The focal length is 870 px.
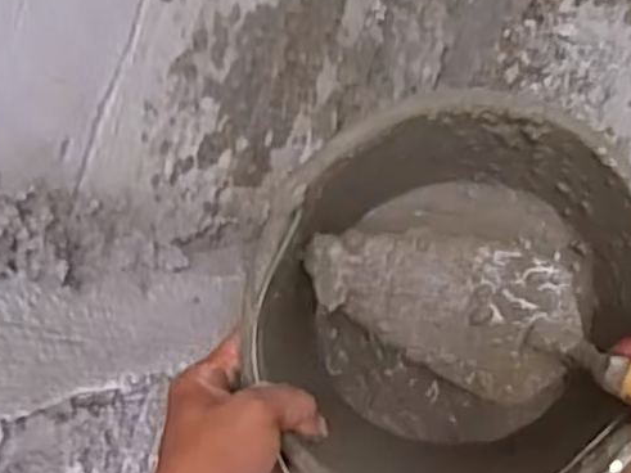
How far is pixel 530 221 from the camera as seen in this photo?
0.58 meters

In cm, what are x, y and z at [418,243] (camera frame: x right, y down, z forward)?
(6.3, 0.5, 50.8)

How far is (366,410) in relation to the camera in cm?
60.3

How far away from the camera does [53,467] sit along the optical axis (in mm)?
657

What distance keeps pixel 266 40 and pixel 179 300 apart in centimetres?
21.3

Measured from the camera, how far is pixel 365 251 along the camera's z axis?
0.51 m

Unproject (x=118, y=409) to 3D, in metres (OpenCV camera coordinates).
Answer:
(-0.150, 0.139, 0.714)

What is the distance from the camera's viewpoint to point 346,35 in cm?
86.3

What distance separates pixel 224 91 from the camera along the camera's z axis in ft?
2.23

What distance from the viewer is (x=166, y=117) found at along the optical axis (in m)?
0.62

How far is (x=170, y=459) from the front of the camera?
1.426 ft

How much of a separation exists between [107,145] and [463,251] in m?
0.23

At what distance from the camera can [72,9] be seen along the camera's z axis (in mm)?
493

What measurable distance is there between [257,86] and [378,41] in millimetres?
263

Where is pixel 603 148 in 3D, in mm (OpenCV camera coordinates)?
(172, -52, 501)
